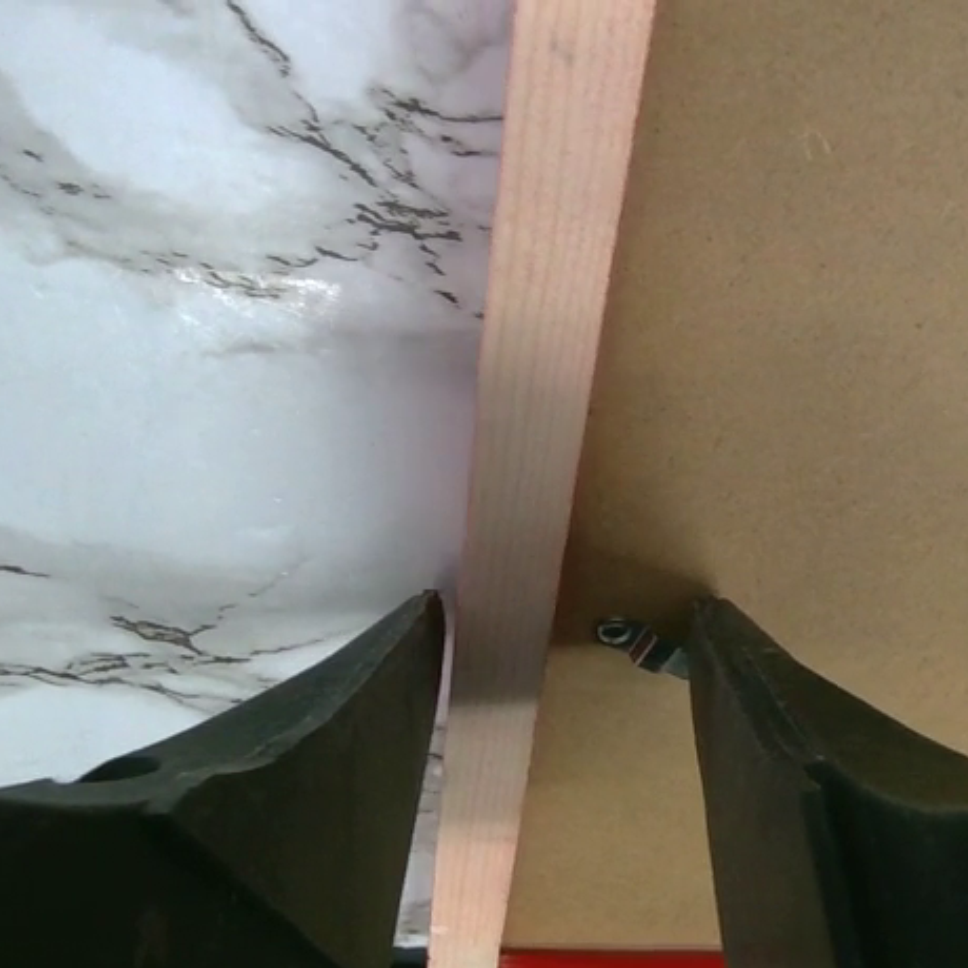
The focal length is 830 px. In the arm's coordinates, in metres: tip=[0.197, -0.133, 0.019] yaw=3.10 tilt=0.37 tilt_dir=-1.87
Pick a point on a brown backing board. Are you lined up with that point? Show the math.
Brown backing board: pixel (935, 388)
Where the gripper would land: (570, 605)
Error right in the image ≈ 0.062 m
Error up in the image ≈ 0.041 m
Image right, in the arm's axes = (cos(yaw), sin(yaw)) = (cos(3.10), sin(3.10)) = (-0.999, 0.042)
Image up, in the arm's axes = (-sin(yaw), cos(yaw)) = (-0.042, -0.999)
Move = error right · image right + error up · image up = 0.062 · (-0.999, 0.042) + 0.041 · (-0.042, -0.999) = (-0.064, -0.038) m
New position = tip + move = (0.197, -0.133) + (-0.064, -0.038) = (0.133, -0.171) m
Length of the move = √((-0.064)² + (-0.038)²) = 0.074 m
Lined up (within 0.02 m)? 0.074 ≥ 0.02, so no
